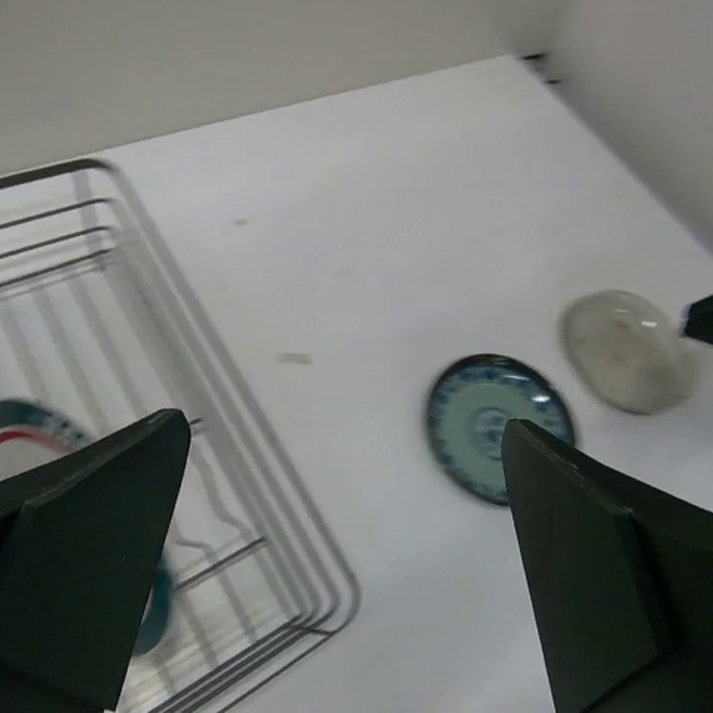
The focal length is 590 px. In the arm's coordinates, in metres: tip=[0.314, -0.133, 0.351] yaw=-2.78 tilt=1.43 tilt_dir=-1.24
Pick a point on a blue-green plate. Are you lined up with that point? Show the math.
Blue-green plate: pixel (486, 389)
Where the gripper would land, going straight down: (260, 613)
Gap right in the picture ≈ 0.194 m
Gap up in the picture ≈ 0.209 m
Picture right, in the arm's axes = (cos(yaw), sin(yaw)) = (cos(-2.78), sin(-2.78)) = (-0.935, -0.354)
Picture up, in the arm's axes = (-sin(yaw), cos(yaw)) = (0.354, -0.935)
Move = gap right × picture right + gap up × picture up = 0.194 × (-0.935, -0.354) + 0.209 × (0.354, -0.935) = (-0.107, -0.264) m
New position = tip + move = (0.314, -0.133) + (-0.107, -0.264) = (0.207, -0.397) m
Distance to move = √((-0.107)² + (-0.264)²) = 0.285 m
Lined up (within 0.02 m)? 0.285 ≥ 0.02, so no
